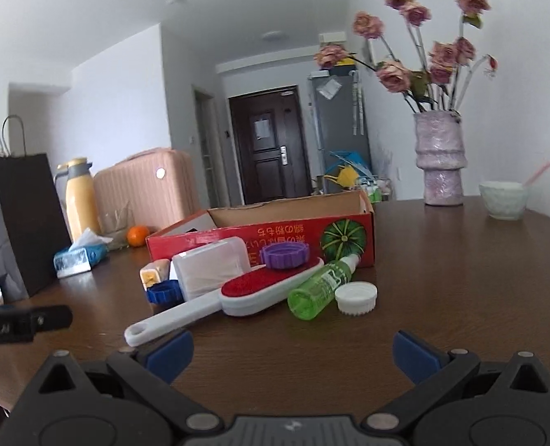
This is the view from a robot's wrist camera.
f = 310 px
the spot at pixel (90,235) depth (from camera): 24.0 inches.
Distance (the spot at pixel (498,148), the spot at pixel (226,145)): 173.0 inches.
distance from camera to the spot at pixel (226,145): 185.5 inches.
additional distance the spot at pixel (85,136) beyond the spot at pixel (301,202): 94.3 inches.
